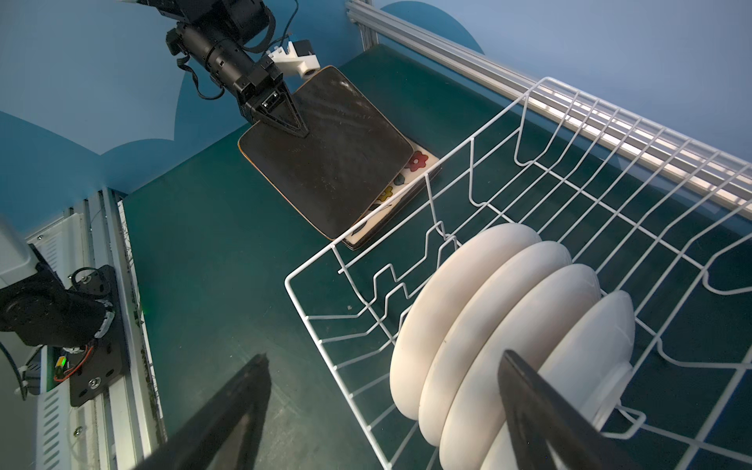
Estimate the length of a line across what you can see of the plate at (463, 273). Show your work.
Actual size ≈ 15.6 cm
Edge pixels: (392, 394), (510, 223)
Size in pixels = √((510 − 392)² + (394 − 223)²) = 208 px
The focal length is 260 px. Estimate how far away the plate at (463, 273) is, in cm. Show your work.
Distance from the camera = focal length × actual size ÷ size in pixels = 260 × 15.6 ÷ 208 = 19.5 cm
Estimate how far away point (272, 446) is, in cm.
30.8
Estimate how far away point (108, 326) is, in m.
0.40
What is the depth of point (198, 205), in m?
0.52
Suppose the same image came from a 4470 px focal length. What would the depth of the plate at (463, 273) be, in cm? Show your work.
Distance from the camera = focal length × actual size ÷ size in pixels = 4470 × 15.6 ÷ 208 = 335.2 cm
